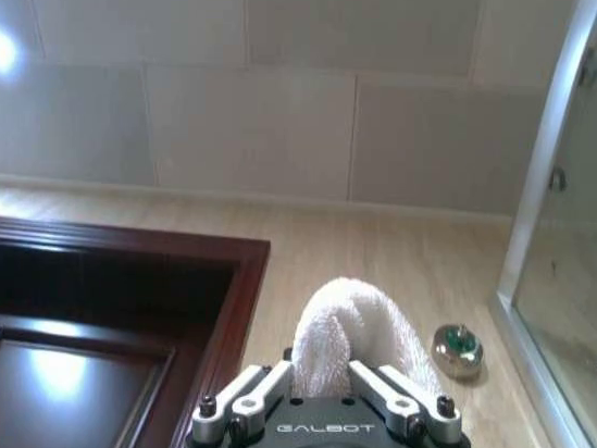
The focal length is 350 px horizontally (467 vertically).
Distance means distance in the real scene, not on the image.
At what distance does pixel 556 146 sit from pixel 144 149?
3.530 feet

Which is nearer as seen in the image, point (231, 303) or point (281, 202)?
point (231, 303)

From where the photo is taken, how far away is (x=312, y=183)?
3.643ft

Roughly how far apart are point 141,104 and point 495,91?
1011 mm

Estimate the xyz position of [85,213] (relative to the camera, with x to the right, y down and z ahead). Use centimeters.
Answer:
(-65.0, -2.4, 107.0)

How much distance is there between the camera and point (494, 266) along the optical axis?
89.8 cm

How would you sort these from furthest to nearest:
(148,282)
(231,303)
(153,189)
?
(153,189) → (148,282) → (231,303)

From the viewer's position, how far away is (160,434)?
66.8 centimetres

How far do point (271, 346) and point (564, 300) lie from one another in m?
0.53

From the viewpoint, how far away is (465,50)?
93.1 cm

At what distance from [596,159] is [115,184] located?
1.25m

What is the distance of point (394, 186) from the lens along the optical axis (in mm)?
1078

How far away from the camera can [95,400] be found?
719 millimetres

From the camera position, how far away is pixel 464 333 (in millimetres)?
659

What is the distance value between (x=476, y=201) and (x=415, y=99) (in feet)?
0.99

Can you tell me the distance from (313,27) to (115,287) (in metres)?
0.73

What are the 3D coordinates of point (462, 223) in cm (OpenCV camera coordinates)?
(49.3, -0.1, 106.2)

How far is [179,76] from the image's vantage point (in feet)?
3.42

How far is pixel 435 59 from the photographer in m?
0.95

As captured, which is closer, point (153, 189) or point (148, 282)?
point (148, 282)

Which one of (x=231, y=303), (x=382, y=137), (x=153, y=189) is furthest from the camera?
(x=153, y=189)

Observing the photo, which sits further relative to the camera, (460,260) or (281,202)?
(281,202)

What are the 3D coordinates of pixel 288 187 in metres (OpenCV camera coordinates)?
(-0.030, -0.087, 1.124)
